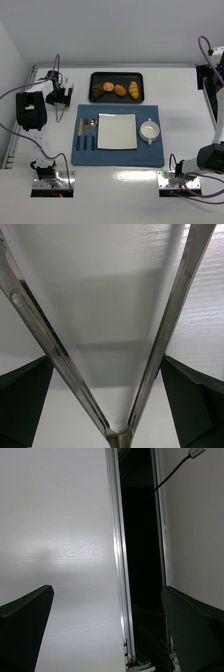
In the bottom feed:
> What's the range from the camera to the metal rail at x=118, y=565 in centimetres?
approximately 49.2cm
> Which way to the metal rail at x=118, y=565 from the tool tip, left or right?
right
